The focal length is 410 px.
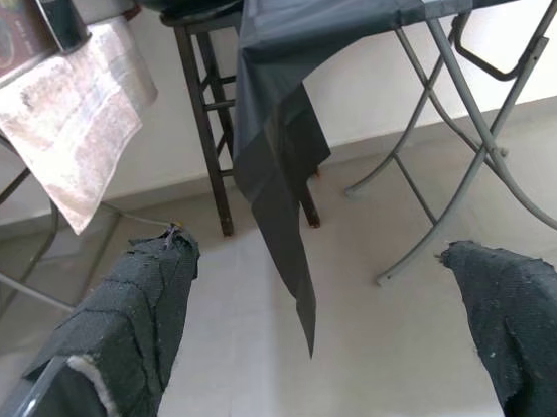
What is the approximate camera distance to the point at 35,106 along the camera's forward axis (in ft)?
2.098

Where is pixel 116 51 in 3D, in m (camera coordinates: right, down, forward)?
(-0.364, -0.352, 0.930)

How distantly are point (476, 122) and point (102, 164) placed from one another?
72.5 cm

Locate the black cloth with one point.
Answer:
(281, 140)

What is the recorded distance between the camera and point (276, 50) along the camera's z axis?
471mm

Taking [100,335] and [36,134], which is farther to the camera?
[36,134]

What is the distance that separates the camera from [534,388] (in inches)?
2.68

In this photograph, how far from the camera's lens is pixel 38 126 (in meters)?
0.636

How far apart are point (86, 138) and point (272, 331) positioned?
607mm

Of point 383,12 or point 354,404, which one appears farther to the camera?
point 354,404

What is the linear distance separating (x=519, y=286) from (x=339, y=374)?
887 millimetres

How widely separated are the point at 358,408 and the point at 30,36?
3.000ft

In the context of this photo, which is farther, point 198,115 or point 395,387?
point 198,115

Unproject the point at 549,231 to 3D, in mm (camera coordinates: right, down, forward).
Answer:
(712, 60, 1034)

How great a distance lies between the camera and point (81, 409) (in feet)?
0.200

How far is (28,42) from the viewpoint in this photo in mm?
714

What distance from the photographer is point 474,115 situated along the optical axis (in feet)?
2.548

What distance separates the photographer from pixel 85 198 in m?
0.701
